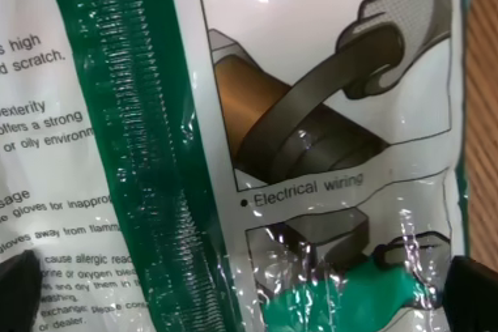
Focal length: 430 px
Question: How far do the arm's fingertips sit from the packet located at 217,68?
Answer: Looks like 0.047 m.

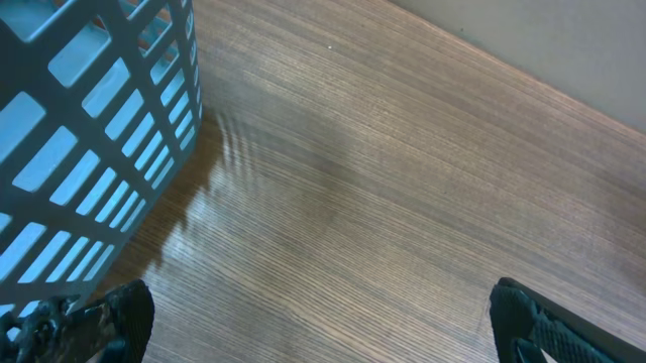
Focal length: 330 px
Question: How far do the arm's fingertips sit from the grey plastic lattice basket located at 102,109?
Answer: Looks like 0.128 m.

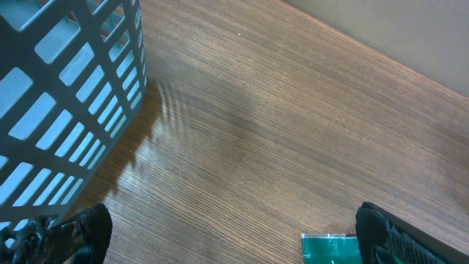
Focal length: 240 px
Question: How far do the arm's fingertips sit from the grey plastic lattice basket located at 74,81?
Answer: Looks like 0.128 m.

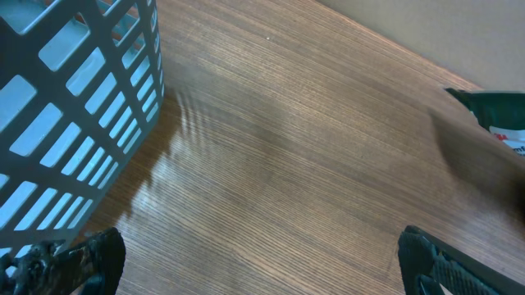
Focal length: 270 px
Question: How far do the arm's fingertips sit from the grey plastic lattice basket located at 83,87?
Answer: Looks like 0.129 m.

